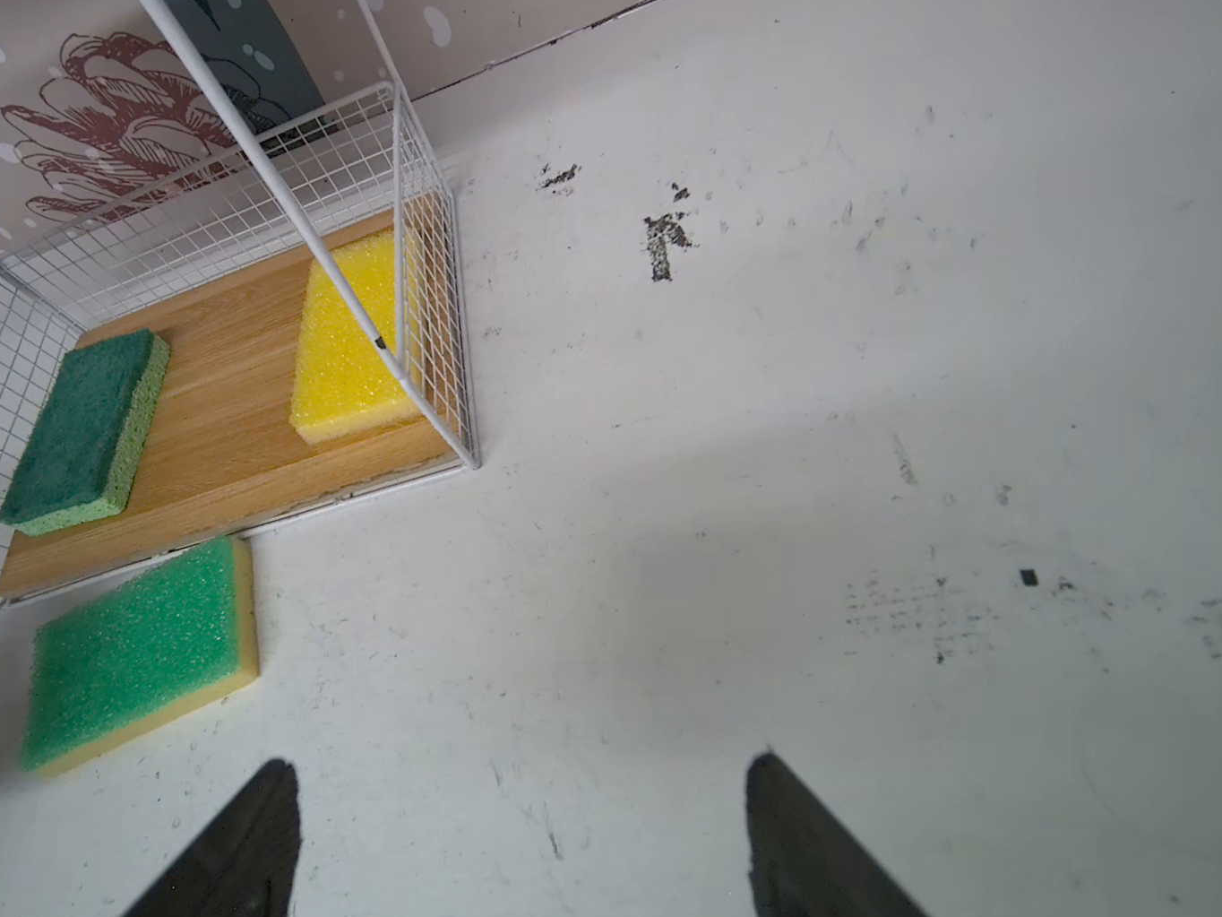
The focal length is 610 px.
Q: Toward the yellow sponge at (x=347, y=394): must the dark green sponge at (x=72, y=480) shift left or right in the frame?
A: Right
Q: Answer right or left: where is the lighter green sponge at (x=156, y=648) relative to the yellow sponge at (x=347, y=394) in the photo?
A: Left
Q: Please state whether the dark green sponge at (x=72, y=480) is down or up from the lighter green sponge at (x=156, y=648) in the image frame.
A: Up
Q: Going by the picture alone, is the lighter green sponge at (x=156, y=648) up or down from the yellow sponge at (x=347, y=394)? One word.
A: Down
